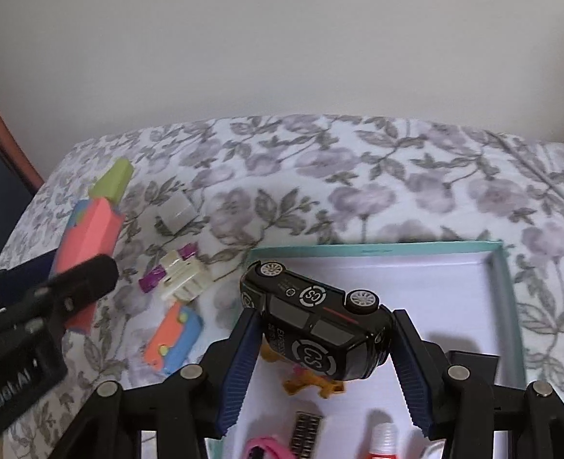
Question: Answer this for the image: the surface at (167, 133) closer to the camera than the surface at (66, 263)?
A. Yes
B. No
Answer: B

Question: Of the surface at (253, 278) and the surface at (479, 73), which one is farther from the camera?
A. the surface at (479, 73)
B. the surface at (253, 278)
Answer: A

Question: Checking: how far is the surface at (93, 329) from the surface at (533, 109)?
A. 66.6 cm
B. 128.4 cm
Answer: A

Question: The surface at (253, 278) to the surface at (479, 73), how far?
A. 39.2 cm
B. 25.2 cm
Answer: A

